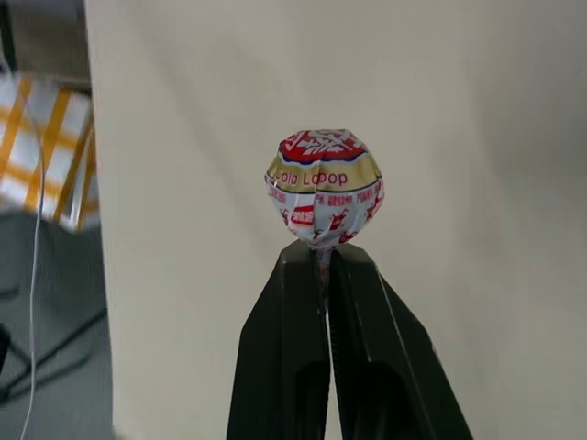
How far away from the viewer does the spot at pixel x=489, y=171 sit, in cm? Around 12.4 cm
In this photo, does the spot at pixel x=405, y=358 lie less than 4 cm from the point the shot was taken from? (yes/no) No
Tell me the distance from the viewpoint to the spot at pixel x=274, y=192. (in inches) Around 3.3 in
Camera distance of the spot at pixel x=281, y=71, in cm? Around 15.2 cm
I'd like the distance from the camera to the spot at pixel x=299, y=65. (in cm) Around 14.7 cm
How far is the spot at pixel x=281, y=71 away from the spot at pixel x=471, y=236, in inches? Around 3.9 in
